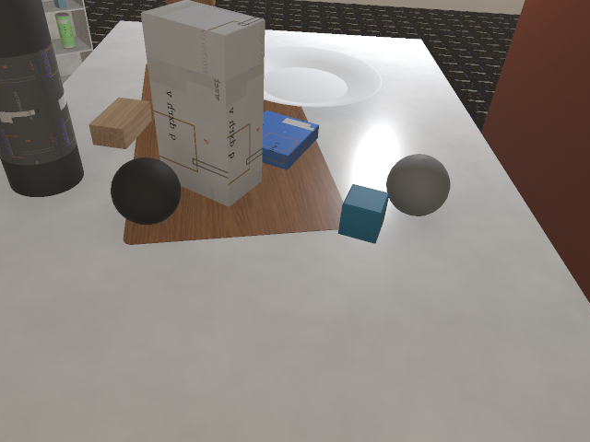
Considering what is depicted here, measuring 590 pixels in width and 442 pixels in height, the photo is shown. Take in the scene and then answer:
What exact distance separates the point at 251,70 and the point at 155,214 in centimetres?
16.5

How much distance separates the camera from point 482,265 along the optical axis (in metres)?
0.479

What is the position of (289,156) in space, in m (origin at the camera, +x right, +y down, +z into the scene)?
(-0.007, -0.078, 0.582)

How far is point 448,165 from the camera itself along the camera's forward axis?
2.054 ft

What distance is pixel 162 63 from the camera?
468mm

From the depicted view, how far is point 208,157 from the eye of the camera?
19.80 inches

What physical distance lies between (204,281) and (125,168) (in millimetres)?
132

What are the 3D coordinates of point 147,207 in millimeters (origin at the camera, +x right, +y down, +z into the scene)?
(-138, -13, 458)

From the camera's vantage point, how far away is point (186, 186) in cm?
54.7

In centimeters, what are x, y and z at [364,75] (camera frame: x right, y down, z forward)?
(11.5, -24.1, 80.6)

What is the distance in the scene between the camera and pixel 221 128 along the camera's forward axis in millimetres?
471

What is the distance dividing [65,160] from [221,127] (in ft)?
0.590

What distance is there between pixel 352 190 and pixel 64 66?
2.139 m

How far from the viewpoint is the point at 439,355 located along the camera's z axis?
39.1 cm

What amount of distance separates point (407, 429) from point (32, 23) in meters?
0.456

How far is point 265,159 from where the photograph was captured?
0.598 m

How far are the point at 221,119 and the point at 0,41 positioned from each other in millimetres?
197

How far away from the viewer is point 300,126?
0.639 meters
